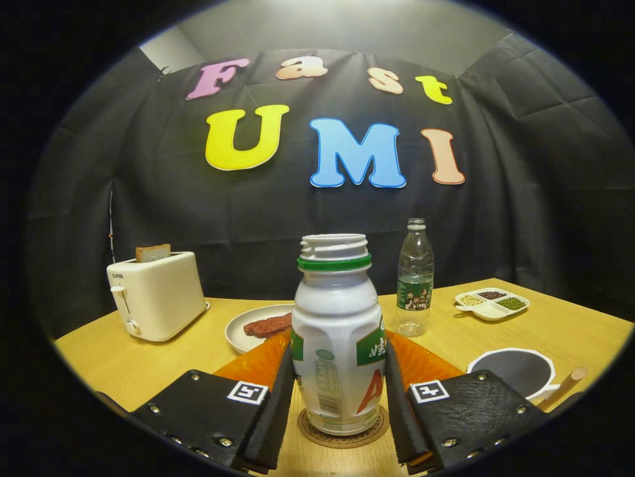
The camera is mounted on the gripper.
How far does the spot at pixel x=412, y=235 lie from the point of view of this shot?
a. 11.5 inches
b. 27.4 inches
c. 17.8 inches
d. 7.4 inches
a. 11.5 inches
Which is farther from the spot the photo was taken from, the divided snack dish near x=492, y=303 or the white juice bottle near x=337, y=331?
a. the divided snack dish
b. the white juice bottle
a. the divided snack dish
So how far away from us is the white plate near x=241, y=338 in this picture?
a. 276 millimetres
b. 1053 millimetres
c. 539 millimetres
a. 276 millimetres
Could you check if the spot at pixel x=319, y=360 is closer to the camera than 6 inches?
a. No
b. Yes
b. Yes
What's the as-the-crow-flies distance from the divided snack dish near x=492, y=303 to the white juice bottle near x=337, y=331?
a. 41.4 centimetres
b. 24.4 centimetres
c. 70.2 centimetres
a. 41.4 centimetres
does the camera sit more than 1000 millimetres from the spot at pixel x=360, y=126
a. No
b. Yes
a. No
